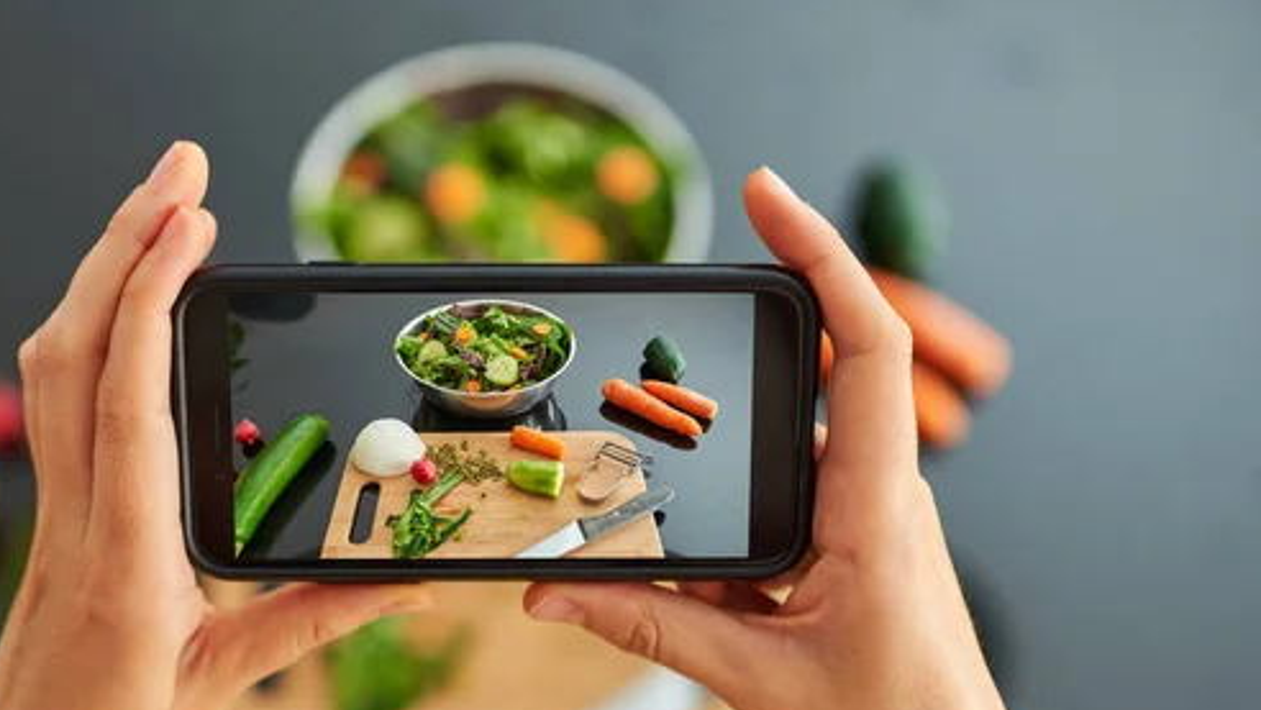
> Tell me the distance between the camera and the carrot at (949, 334).
Options: 2.47 m | 1.38 m | 0.77 m | 4.44 m
1.38 m
> the depth at the surface at (1111, 185)?
Options: 0.71 m | 1.43 m | 0.35 m
1.43 m
> Can you see whether the surface at (1111, 616) or the surface at (88, 557) is farther from the camera?
Options: the surface at (1111, 616) | the surface at (88, 557)
the surface at (1111, 616)
> In this photo, does the white bowl of salad at (501, 167) lie less than 2 m from the point the shot was taken from?
Options: Yes | No
Yes
> camera to the surface at (1177, 372) distance pls
Options: 1.41 m | 0.66 m
1.41 m
> If you stretched a string from the carrot at (949, 334) straight to the white bowl of salad at (501, 167), how long would it be?
Options: 0.29 m | 0.19 m
0.29 m
